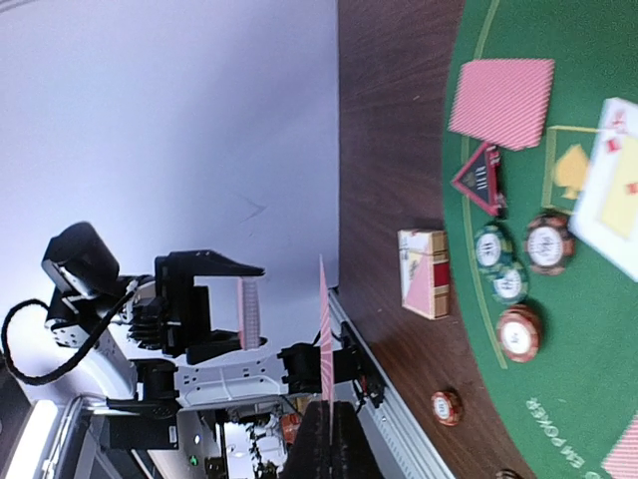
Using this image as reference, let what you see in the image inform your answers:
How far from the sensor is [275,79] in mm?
596

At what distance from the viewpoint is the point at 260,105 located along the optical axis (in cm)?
60.9

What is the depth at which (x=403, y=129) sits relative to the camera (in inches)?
15.11

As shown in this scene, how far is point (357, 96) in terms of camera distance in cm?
50.5

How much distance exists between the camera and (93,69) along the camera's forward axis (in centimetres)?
49.2

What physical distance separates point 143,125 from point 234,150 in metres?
0.192

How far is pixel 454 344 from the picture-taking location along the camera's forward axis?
0.327 m

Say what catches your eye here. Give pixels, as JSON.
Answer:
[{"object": "single pink-backed card", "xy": [323, 319]}]

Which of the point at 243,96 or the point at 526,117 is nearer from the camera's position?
the point at 526,117

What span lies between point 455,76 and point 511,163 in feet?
0.342

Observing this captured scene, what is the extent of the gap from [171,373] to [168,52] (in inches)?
22.92

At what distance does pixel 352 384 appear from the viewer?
661 millimetres

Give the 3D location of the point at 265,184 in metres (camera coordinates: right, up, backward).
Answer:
(-0.117, 0.107, -0.669)

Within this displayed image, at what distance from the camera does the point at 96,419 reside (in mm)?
730

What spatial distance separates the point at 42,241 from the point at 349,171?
68.5cm

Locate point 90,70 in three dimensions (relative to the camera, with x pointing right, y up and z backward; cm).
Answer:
(-45.2, 32.2, -49.1)

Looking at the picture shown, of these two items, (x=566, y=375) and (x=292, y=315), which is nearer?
(x=566, y=375)

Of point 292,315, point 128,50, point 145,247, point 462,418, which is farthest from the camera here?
point 292,315
